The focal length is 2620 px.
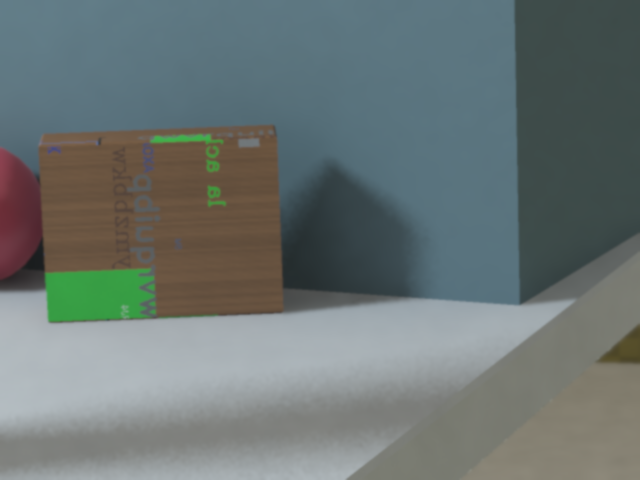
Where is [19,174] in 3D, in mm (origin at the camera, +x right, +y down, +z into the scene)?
(-118, -26, 1026)

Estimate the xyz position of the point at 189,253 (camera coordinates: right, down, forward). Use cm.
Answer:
(-4.8, 0.5, 97.0)

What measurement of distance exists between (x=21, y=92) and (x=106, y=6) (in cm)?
5.4

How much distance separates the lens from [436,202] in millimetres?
983

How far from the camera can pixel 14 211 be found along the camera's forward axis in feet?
3.34

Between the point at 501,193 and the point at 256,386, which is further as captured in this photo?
the point at 501,193

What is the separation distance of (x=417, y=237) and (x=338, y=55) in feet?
0.25

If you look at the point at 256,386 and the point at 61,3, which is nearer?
the point at 256,386

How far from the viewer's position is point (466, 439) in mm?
863

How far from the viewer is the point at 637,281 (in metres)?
1.06

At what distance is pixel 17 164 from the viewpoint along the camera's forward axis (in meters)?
1.03

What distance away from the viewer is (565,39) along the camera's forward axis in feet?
3.30

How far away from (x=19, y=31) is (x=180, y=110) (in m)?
0.08

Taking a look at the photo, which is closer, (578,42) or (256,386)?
(256,386)

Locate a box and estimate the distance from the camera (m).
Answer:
(161, 223), 0.967 m

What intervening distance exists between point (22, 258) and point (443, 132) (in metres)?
0.18

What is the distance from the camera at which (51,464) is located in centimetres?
79.3

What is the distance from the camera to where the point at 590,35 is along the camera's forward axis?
1031 mm
